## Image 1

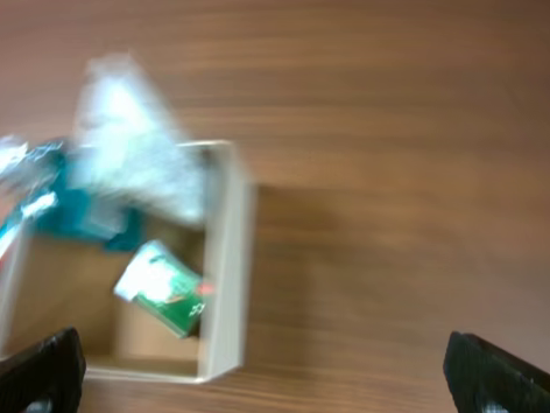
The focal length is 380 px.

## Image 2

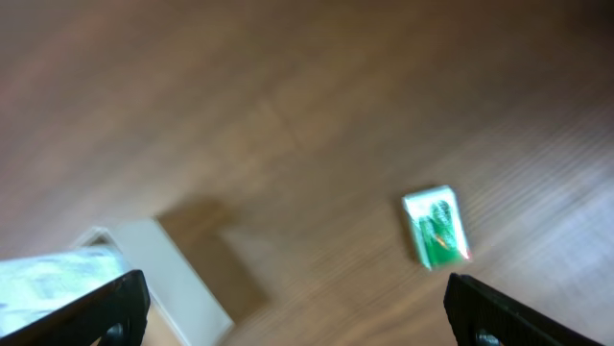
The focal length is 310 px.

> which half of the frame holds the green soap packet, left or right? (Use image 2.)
right
